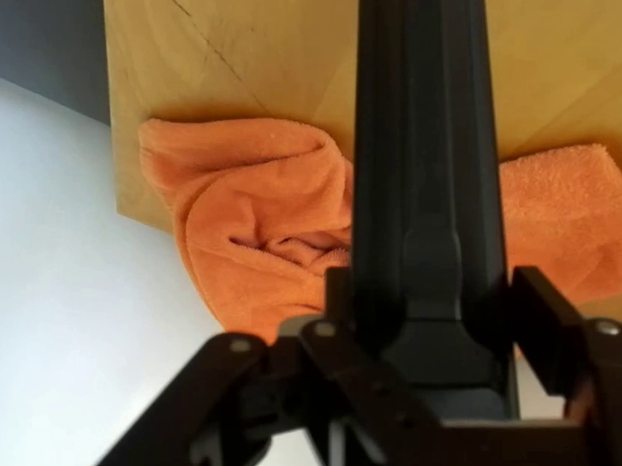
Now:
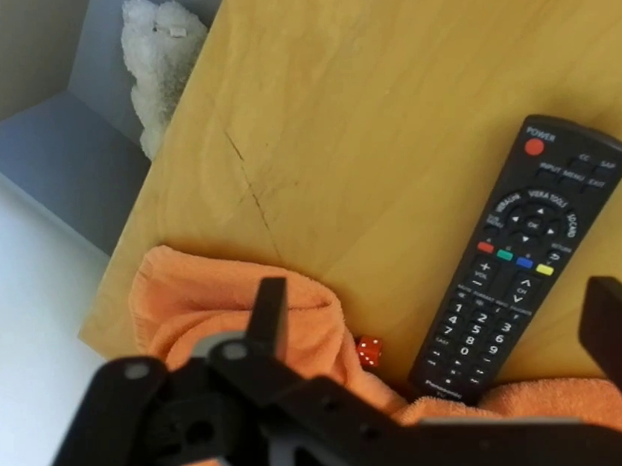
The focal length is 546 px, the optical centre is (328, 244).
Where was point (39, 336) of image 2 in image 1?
[84, 217]
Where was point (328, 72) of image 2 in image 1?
out of view
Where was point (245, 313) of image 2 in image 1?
[247, 169]
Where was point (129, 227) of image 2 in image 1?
[114, 106]
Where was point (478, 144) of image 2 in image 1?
out of view
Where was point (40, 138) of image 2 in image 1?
[8, 21]
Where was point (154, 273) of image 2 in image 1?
[154, 147]
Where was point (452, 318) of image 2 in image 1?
hidden
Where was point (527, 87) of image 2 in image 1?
out of view
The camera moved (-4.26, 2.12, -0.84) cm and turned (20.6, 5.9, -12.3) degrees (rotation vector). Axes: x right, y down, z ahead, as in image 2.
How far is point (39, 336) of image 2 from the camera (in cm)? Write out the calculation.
Same point in image 1: (84, 217)
Lens distortion: small
With the camera's turn undone = (84, 217) rotated by (-20.6, -5.9, 12.3) degrees = (-6, 357)
Parallax in x = -6 - 39 = -45 px
Pixels from centre = -6 - 328 = -334 px
Depth = (focal length · move right - pixels from centre · move ahead) / parallax = (546 · (-4.26) - (-334) · (-0.84)) / (-45) = (-2325.96 - 280.56) / (-45) = -2606.52 / (-45) = 57.9 cm
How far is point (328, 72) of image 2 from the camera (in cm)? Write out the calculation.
Same point in image 1: out of view, so can't triangulate
Estimated depth ≈ 29.6 cm
